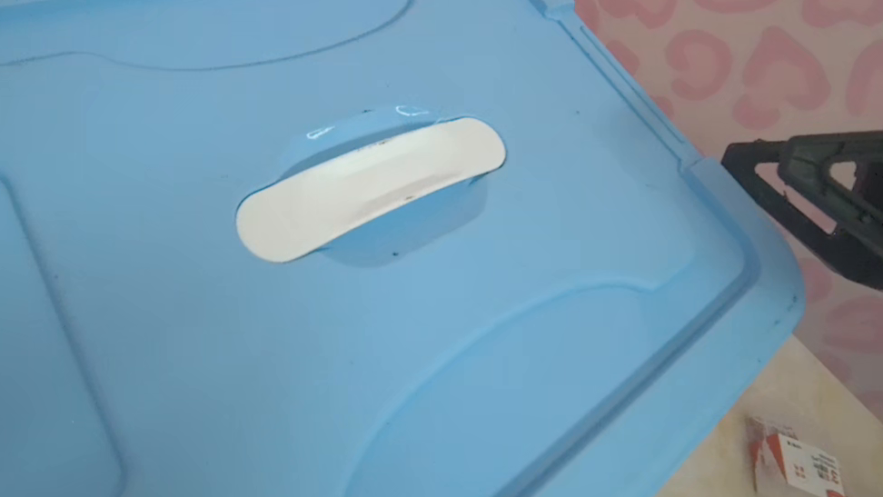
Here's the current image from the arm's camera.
So the gripper opens to 0.4 inches. Is the white oval handle too wide for it?
Yes.
Direction in the image for moving the white oval handle to the blue lid? Answer up or down.
Down.
